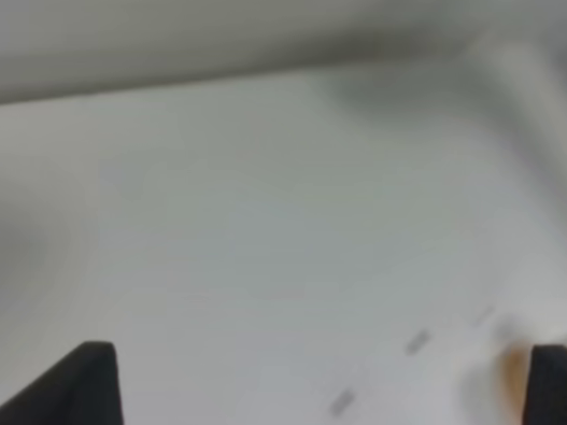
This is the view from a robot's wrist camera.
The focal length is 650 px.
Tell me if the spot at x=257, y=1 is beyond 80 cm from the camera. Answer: no
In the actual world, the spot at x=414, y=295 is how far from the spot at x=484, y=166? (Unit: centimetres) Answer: 15.9
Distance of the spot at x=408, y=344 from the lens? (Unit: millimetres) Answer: 384
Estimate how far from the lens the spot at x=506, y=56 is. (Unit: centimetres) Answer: 62.3
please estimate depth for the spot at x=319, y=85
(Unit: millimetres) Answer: 461
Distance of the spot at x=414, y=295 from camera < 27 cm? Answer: no
